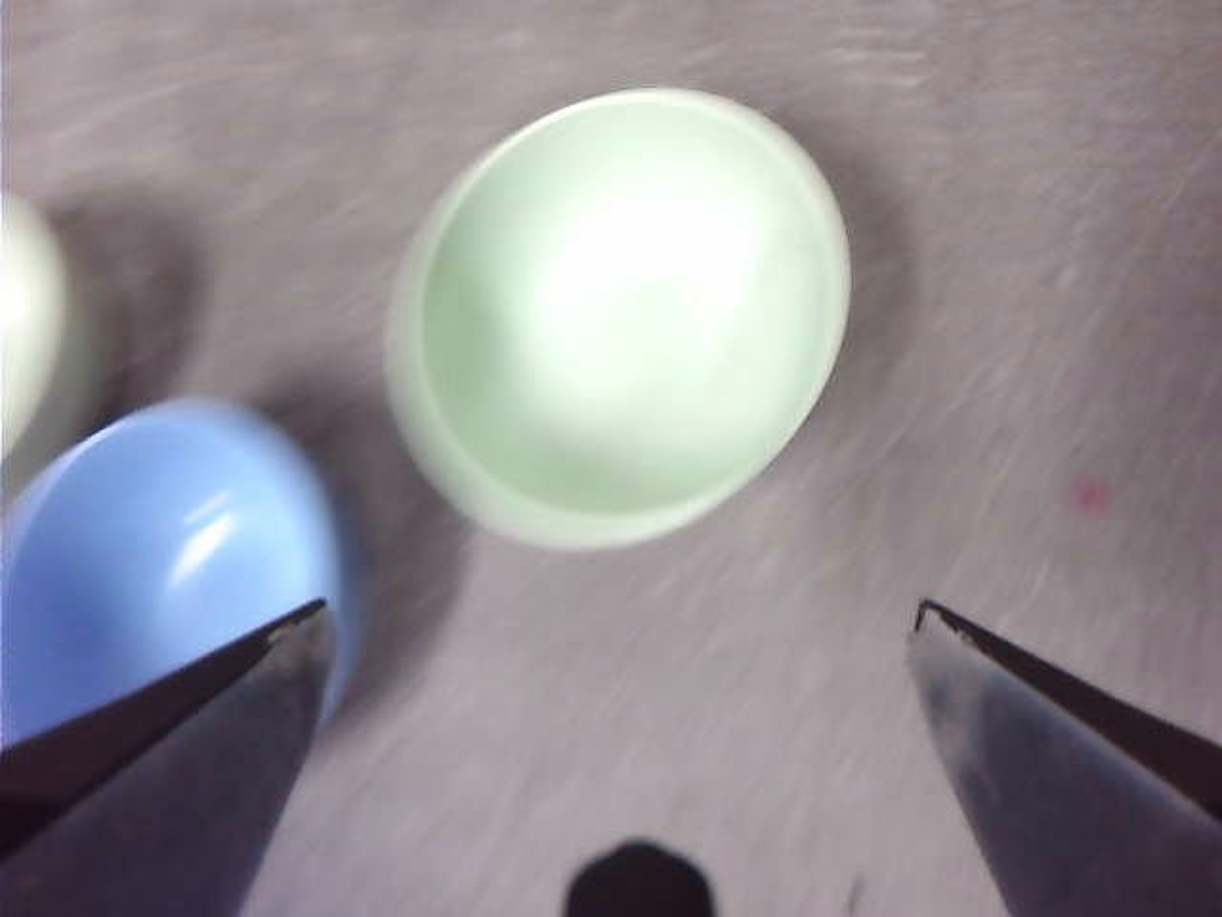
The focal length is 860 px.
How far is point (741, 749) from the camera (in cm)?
27.2
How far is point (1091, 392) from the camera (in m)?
0.26
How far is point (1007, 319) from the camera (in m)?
0.27
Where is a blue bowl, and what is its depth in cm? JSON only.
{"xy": [180, 530], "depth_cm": 33.0}
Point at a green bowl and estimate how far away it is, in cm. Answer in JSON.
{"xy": [621, 300], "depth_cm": 30.5}
